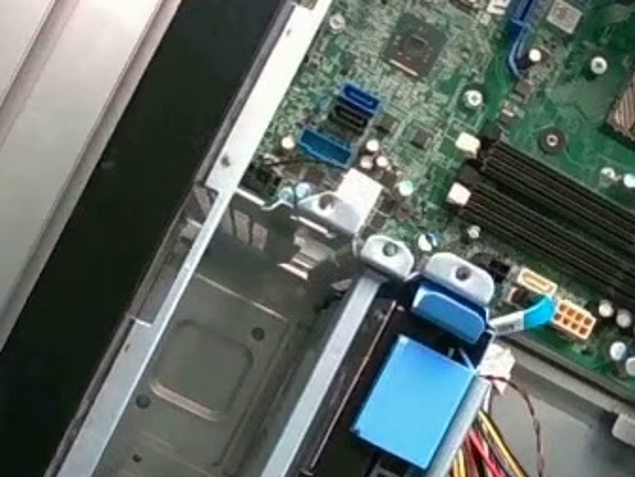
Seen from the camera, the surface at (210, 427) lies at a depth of 32 cm.
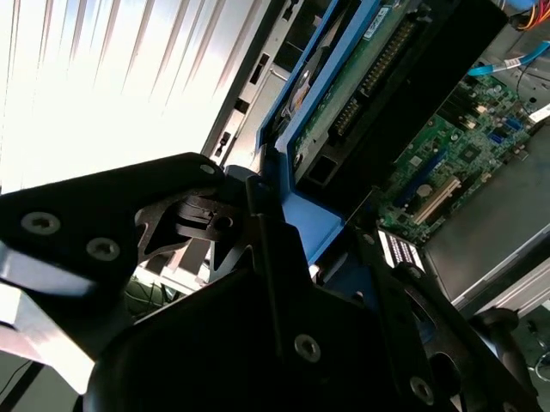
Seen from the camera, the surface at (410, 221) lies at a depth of 52 cm.
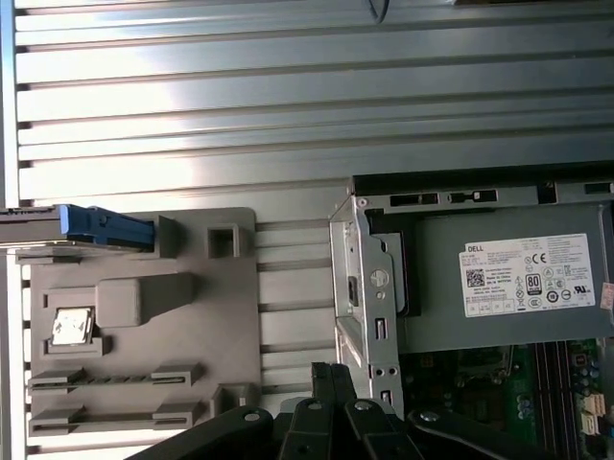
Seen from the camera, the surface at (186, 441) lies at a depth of 9 cm.
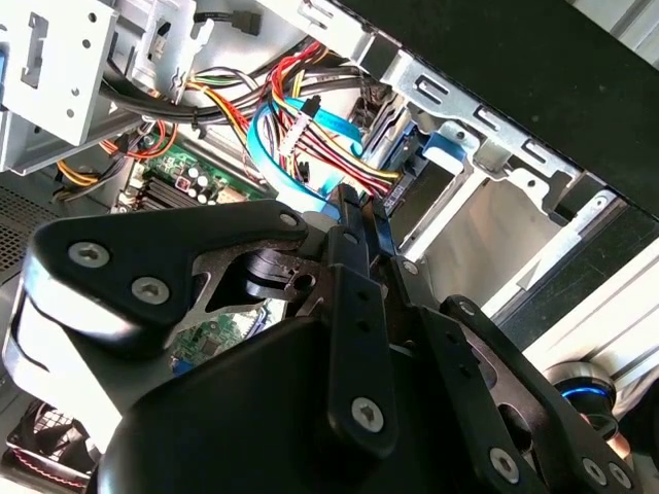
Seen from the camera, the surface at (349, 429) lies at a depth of 6 cm.
